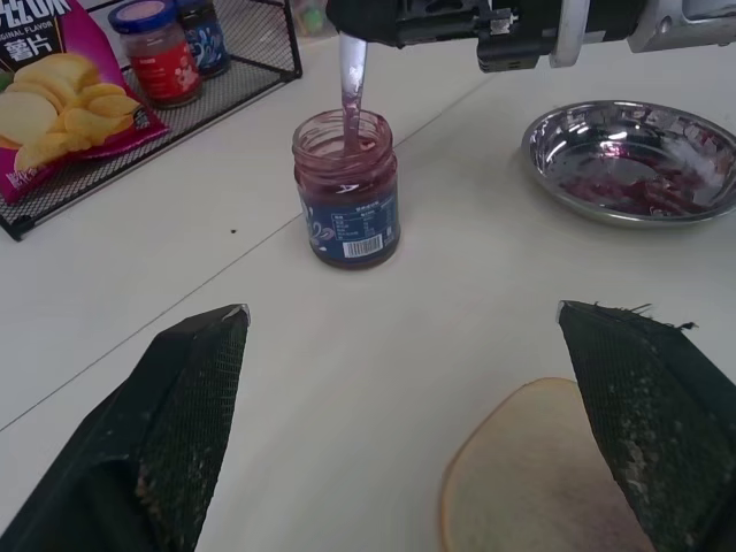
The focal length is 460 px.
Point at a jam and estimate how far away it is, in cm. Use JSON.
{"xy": [344, 173], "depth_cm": 23.0}
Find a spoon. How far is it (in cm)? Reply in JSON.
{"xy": [351, 81], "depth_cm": 24.0}
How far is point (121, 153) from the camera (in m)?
0.393
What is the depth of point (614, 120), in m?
0.331
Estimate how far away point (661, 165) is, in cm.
31.3
